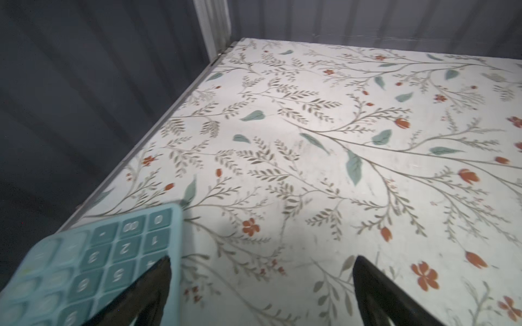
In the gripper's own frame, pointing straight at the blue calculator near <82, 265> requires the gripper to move down.
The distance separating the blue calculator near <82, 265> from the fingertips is 5.2 inches.
